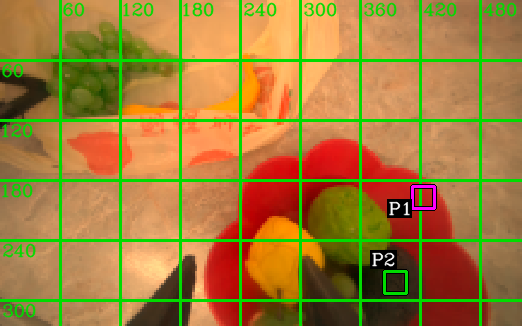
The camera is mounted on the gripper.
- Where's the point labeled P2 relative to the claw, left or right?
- right
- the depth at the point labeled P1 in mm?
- 191 millimeters
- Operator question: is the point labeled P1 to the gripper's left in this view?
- no
